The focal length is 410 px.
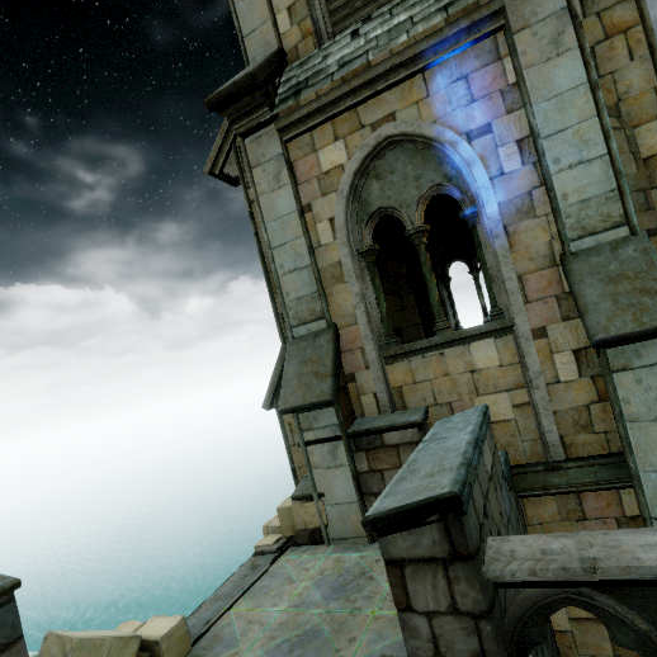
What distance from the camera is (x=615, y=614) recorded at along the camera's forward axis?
7.02 feet

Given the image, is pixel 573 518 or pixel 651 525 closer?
pixel 651 525

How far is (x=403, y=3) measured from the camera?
647 cm

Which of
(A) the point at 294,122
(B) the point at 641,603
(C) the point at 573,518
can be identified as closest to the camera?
(B) the point at 641,603

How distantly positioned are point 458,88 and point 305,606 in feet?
22.5

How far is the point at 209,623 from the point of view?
474 cm

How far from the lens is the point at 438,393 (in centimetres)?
578

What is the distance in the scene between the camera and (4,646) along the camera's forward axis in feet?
10.0

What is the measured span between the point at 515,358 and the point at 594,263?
1466 mm

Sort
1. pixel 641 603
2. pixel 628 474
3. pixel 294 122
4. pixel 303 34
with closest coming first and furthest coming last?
pixel 641 603 → pixel 628 474 → pixel 294 122 → pixel 303 34

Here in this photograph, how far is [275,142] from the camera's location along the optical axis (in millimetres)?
6778

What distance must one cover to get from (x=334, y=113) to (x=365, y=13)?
220 centimetres

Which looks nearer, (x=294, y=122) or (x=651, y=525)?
(x=651, y=525)

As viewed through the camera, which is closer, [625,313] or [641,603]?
[641,603]

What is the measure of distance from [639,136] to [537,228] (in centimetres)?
188

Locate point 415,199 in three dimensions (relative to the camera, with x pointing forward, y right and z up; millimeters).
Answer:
(5984, 1278, 1855)

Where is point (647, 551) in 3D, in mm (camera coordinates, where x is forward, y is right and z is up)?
(2047, 1722, -1202)

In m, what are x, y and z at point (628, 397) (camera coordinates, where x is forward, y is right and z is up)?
(4.38, 3.37, -0.78)

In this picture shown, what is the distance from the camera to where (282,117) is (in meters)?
6.57

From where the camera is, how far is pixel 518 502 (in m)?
5.10

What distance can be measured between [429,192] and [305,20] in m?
4.17

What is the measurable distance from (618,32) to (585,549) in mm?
6536

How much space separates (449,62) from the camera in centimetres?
566
